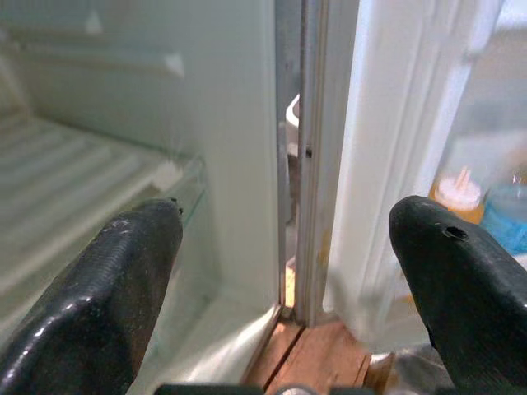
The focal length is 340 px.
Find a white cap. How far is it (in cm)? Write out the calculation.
Location: (458, 193)
Endpoints: (448, 177), (466, 210)
Apparent span = sqrt((466 - 448)**2 + (210 - 177)**2) = 38 px
True span ~ 3.6 cm
Distance = focal length * true span / apparent span = 340 * 3.6 / 38 = 32.2 cm
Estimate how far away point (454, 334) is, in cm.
7.2
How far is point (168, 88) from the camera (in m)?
0.311
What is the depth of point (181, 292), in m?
0.408
